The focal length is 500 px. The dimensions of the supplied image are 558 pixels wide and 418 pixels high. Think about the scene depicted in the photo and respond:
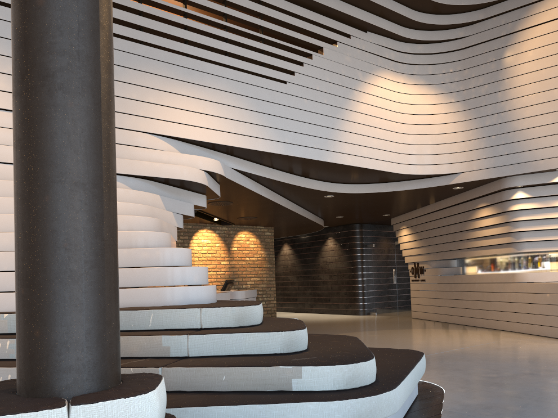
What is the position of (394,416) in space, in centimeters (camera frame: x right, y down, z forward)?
(82, 146, 337)

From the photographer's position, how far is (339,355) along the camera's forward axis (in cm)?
341

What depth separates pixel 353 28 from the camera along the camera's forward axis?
27.8 feet

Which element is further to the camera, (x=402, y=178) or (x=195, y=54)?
(x=402, y=178)

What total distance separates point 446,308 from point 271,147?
6.47m

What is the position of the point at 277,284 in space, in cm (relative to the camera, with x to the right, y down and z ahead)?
(-6, 265, 1730)

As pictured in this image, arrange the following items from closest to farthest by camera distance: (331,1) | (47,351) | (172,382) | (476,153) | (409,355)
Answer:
(47,351)
(172,382)
(409,355)
(331,1)
(476,153)

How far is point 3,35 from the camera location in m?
5.12

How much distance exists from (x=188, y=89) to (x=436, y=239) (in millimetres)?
7252

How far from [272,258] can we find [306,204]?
287cm

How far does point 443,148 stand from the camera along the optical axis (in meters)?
8.97

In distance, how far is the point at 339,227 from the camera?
1509 cm

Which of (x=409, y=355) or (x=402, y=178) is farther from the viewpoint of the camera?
(x=402, y=178)

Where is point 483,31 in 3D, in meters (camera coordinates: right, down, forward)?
(3.48, -3.01, 8.87)

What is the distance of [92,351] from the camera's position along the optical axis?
5.81 ft

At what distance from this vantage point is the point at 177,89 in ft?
20.5

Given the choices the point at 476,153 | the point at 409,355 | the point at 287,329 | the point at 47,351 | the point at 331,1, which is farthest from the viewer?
the point at 476,153

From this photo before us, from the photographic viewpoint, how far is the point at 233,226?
12464 mm

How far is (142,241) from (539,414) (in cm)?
369

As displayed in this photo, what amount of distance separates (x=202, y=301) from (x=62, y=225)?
2711 mm

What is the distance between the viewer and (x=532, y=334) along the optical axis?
852 centimetres

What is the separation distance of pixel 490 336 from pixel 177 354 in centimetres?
668
